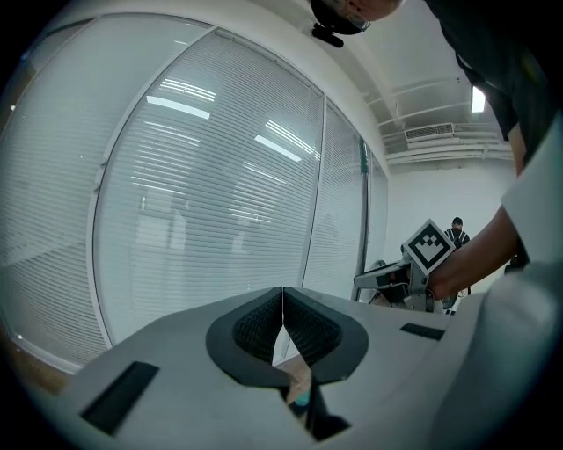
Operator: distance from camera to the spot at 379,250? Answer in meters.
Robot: I'd say 1.935 meters.
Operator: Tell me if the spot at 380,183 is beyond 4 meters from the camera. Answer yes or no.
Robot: No
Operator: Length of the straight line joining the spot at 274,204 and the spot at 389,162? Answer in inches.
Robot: Looks like 113.9 inches.
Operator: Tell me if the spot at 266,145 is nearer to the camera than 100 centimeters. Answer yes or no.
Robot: Yes
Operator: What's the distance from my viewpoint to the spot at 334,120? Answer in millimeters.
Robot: About 1017 millimeters.
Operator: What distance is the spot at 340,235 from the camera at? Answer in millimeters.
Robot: 1083 millimeters or so.
